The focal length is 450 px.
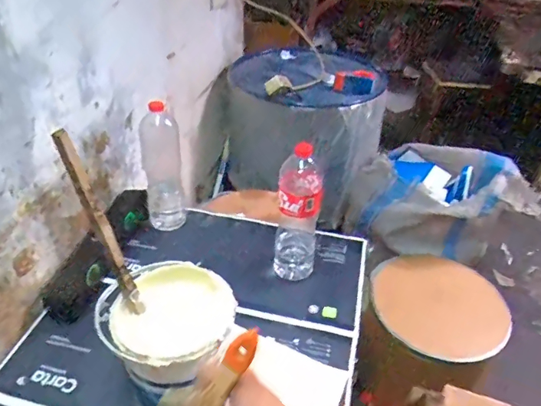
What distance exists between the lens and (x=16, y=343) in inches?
33.54

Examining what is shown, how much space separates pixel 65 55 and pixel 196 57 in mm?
903

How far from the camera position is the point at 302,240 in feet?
3.434

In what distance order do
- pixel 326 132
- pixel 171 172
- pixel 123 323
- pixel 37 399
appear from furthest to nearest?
1. pixel 326 132
2. pixel 171 172
3. pixel 37 399
4. pixel 123 323

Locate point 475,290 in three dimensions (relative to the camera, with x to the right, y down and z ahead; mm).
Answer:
(728, 312, 1597)

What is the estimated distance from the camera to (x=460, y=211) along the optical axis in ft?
4.563

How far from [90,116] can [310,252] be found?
1.921 feet

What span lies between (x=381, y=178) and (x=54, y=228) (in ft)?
3.533

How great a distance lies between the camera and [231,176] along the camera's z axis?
195.0 centimetres

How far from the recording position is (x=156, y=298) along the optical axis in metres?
0.738

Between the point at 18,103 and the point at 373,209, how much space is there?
1.158 metres

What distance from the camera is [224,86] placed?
5.871 ft

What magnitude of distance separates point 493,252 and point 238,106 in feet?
3.522

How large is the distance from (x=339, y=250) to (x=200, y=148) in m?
0.949

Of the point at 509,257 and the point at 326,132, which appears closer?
the point at 509,257

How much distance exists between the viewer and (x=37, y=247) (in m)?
0.893

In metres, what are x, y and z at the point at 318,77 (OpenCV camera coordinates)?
(0.194, -0.507, 1.819)

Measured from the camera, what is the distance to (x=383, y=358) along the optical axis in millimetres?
1254

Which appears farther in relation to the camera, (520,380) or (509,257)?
(509,257)

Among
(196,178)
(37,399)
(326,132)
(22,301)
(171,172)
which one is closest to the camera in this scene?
(37,399)

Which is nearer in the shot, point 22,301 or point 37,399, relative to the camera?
point 37,399

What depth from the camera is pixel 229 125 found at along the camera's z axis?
1.858 meters

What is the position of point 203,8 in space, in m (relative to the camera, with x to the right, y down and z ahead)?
(-0.244, -0.708, 1.639)
